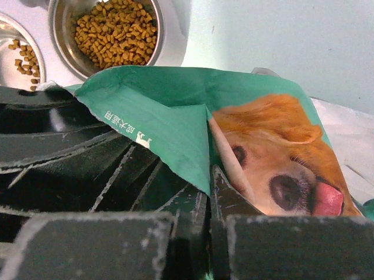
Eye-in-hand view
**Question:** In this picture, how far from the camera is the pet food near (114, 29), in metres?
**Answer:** 0.313 metres

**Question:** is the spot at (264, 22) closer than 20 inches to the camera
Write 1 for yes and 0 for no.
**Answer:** 1

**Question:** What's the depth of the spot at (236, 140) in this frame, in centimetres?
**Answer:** 15.7 centimetres

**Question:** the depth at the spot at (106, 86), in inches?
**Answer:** 5.2 inches

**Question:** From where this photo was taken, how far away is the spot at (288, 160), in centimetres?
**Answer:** 16.1 centimetres

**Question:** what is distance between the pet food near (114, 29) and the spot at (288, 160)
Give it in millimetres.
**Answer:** 262 millimetres

